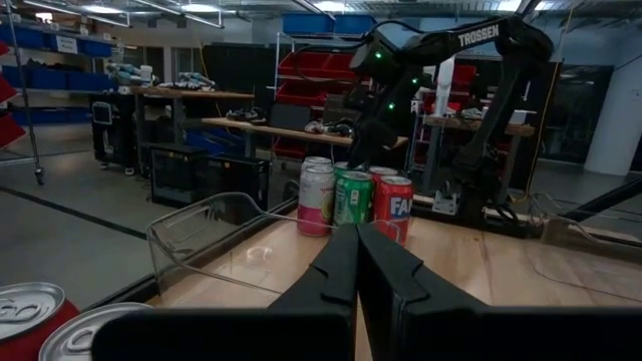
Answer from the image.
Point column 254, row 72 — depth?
Roughly 401.7 cm
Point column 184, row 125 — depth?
Roughly 346.9 cm
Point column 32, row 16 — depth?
Roughly 400.8 cm
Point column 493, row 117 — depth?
Roughly 67.0 cm
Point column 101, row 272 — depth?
Roughly 186.5 cm
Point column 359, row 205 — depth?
Roughly 54.7 cm
